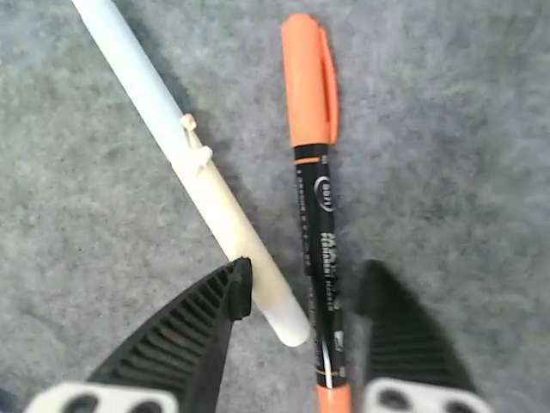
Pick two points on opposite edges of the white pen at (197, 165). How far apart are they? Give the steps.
True size ~ 1.3 cm
Edges: (178, 177), (211, 157)
Apparent size = sqrt((211 - 178)**2 + (177 - 157)**2) = 39 px
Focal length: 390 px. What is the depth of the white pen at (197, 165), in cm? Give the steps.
Depth = focal length * true size / apparent size = 390 * 1.3 / 39 = 13.0 cm
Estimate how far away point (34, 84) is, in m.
0.139
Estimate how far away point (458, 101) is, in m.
0.126
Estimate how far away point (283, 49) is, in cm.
13.1
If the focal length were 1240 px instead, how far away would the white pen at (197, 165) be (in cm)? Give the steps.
Depth = focal length * true size / apparent size = 1240 * 1.3 / 39 = 41.3 cm
